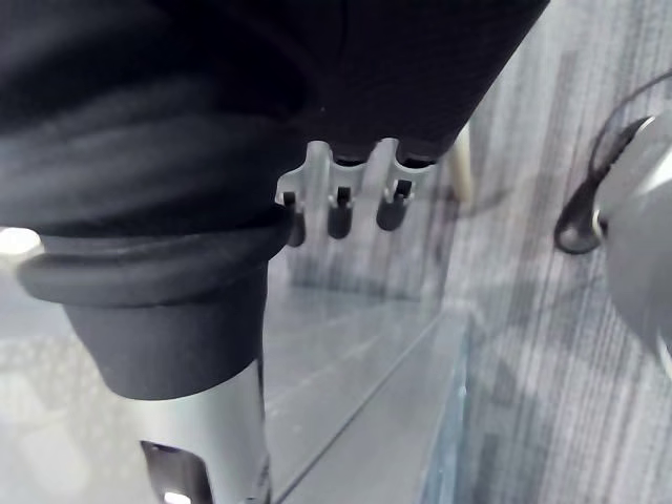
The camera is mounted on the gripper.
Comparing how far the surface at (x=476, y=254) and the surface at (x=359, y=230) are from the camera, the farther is the surface at (x=359, y=230).
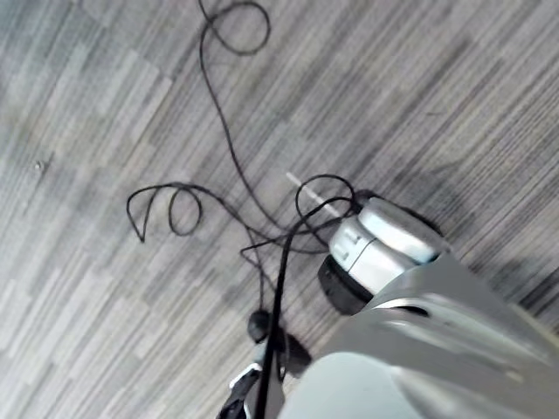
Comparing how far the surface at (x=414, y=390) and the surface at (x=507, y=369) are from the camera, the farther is the surface at (x=507, y=369).
